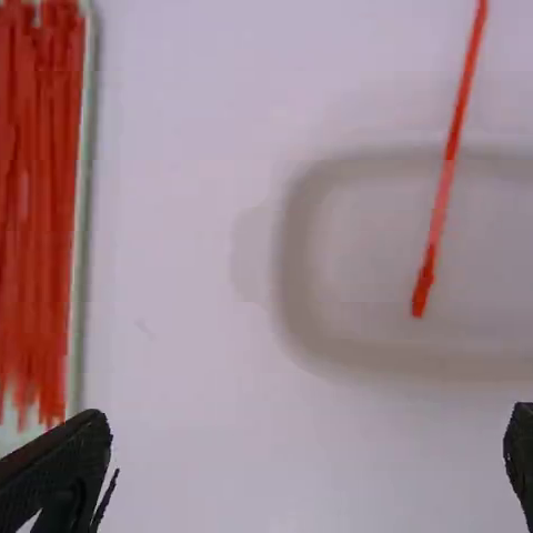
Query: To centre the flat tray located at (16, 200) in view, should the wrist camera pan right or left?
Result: left
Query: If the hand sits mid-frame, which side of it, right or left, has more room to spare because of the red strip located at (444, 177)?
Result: left
